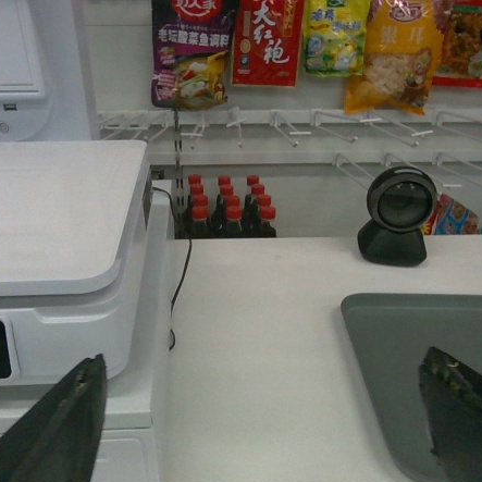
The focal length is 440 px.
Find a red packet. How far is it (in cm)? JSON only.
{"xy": [269, 24], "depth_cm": 92.0}
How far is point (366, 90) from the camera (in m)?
0.999
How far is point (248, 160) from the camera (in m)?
1.102
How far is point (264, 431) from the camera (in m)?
0.385
